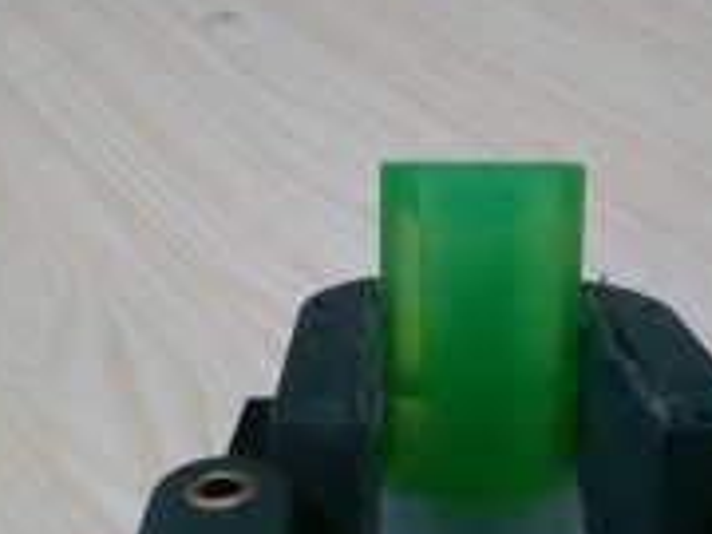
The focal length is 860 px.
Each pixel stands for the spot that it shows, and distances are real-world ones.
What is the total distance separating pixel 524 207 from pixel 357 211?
20.7 cm

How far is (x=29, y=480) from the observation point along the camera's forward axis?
236 millimetres

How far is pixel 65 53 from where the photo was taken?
1.247 feet

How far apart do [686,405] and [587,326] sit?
0.02 metres

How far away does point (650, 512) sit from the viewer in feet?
0.24

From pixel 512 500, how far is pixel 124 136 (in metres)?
0.28

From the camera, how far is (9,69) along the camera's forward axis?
1.230 ft

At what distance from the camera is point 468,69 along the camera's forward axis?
1.160ft

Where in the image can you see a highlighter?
(484, 318)

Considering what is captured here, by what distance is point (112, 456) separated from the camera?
0.784ft

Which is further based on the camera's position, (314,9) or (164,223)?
(314,9)

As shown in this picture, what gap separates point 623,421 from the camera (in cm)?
8.0

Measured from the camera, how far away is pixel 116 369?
259mm

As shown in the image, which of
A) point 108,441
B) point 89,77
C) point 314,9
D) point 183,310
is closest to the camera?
point 108,441

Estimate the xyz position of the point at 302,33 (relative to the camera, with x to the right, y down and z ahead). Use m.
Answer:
(-0.023, -0.101, 0.380)

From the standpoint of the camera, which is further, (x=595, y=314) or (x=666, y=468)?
(x=595, y=314)

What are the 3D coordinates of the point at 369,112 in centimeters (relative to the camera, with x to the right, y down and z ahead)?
(0.6, -6.0, 33.7)

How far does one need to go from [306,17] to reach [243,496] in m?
0.34
